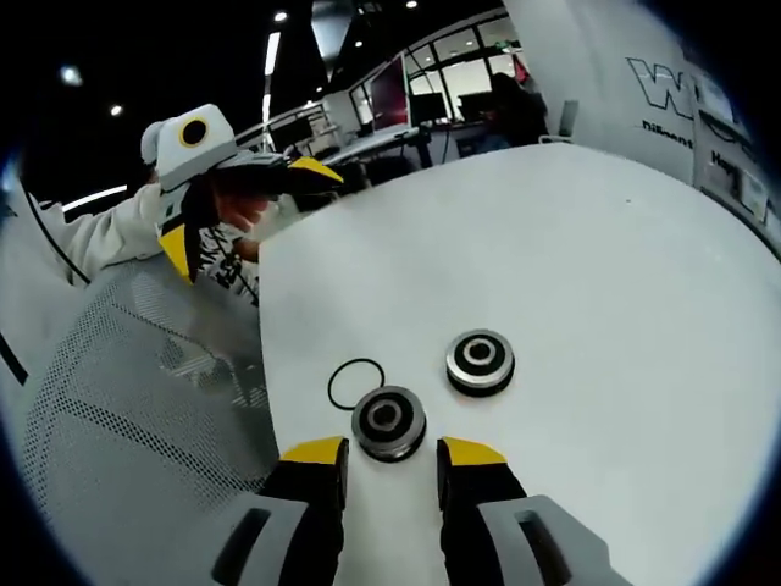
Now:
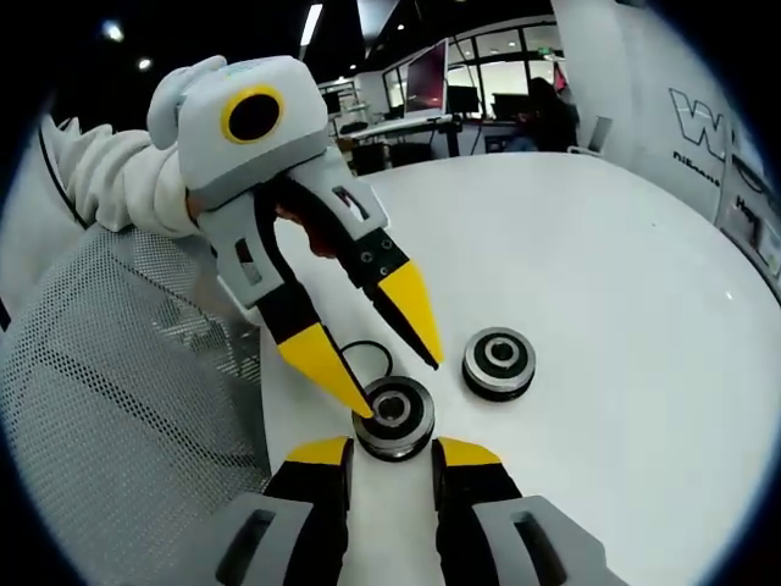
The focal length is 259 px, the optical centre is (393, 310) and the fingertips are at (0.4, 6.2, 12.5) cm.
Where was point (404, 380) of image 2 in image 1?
[394, 388]
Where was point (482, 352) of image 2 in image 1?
[461, 354]
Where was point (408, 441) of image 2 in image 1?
[403, 442]
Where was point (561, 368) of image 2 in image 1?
[541, 359]
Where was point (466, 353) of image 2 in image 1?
[447, 357]
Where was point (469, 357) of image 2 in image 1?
[450, 360]
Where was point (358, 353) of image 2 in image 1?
[352, 370]
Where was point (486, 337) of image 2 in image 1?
[464, 341]
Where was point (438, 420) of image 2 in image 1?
[429, 421]
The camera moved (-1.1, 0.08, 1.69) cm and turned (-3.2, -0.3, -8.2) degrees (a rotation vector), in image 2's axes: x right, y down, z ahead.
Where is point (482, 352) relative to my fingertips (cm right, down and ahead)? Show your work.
Match in image 1: (461, 354)
Lens distortion: too large to triangulate
Depth by eye ≈ 13.6 cm
Right of the camera ≈ 4.9 cm
Down from the camera ≈ 2.3 cm
Offset = (right, down, depth) - fingertips = (4.9, 2.3, 13.6) - (0.4, 6.2, 12.5) = (4.5, -3.9, 1.1) cm
Is that point where the fingertips would close? no
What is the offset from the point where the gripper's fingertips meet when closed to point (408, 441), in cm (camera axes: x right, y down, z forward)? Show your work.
Match in image 1: (403, 442)
Lens distortion: too large to triangulate
Depth by eye ≈ 10.8 cm
Right of the camera ≈ 0.7 cm
Down from the camera ≈ 6.0 cm
Offset = (right, down, depth) - fingertips = (0.7, 6.0, 10.8) - (0.4, 6.2, 12.5) = (0.3, -0.2, -1.7) cm
Is that point where the fingertips would close? yes
